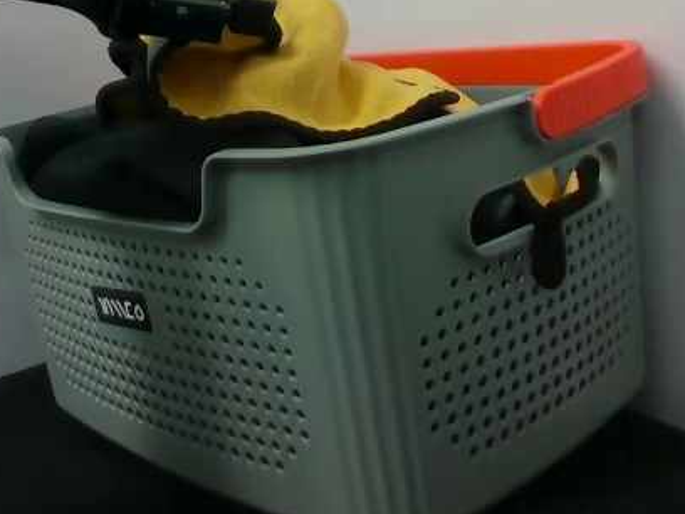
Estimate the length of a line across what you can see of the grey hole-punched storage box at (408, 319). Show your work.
True size ≈ 35.0 cm
Endpoints: (45, 345), (640, 304)
Size in pixels = √((640 − 45)² + (345 − 304)²) = 596 px
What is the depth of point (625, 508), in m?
0.47
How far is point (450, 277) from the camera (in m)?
0.44
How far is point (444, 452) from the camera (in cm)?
45.3
